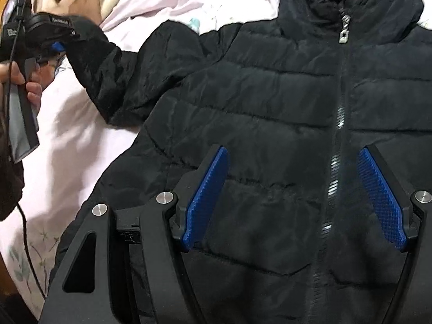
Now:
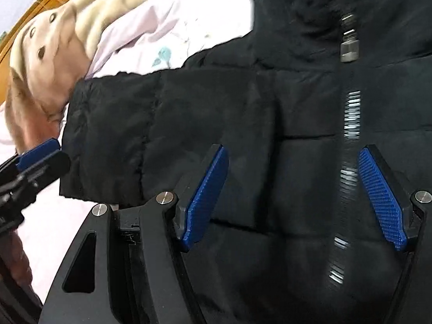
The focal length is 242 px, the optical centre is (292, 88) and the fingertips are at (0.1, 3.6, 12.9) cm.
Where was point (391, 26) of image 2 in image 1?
[371, 27]
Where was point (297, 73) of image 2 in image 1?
[311, 42]
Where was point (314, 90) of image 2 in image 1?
[320, 53]
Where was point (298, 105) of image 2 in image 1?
[308, 62]
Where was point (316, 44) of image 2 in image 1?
[323, 29]
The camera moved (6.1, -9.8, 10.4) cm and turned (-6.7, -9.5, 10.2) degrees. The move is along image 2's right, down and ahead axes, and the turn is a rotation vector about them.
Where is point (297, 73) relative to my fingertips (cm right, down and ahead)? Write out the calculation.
Same point in image 1: (311, 42)
Lens distortion: small
Corrected for the turn = (311, 42) rotated by (6.7, 9.5, -10.2) degrees = (342, 4)
Disparity in y = 4 - 73 = -69 px
Pixels from centre = 4 - 88 = -84 px
Depth = (focal length · move down - pixels from centre · move ahead) / disparity = (242 · (-9.8) - (-84) · 10.4) / (-69) = (-2371.6 - (-873.6)) / (-69) = -1498 / (-69) = 21.7 cm
Right of the camera = (x - centre x) · depth / focal length = (297 - 292) · 21.7 / 242 = 0.4 cm
Down from the camera = (y - centre y) · depth / focal length = (73 - 88) · 21.7 / 242 = -1.3 cm
Offset = (right, down, depth) - fingertips = (0.4, -1.3, 21.7) - (0.1, 3.6, 12.9) = (0.3, -4.9, 8.8) cm
Between the fingers? no
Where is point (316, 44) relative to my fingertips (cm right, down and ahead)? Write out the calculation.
Same point in image 1: (323, 29)
Lens distortion: small
Corrected for the turn = (323, 29) rotated by (6.7, 9.5, -10.2) degrees = (352, -13)
Disparity in y = -13 - 44 = -57 px
Pixels from centre = -13 - 88 = -101 px
Depth = (focal length · move down - pixels from centre · move ahead) / disparity = (242 · (-9.8) - (-101) · 10.4) / (-57) = (-2371.6 - (-1050.4)) / (-57) = -1321.2 / (-57) = 23.2 cm
Right of the camera = (x - centre x) · depth / focal length = (316 - 292) · 23.2 / 242 = 2.3 cm
Down from the camera = (y - centre y) · depth / focal length = (44 - 88) · 23.2 / 242 = -4.2 cm
Offset = (right, down, depth) - fingertips = (2.3, -4.2, 23.2) - (0.1, 3.6, 12.9) = (2.2, -7.8, 10.3) cm
Between the fingers? no
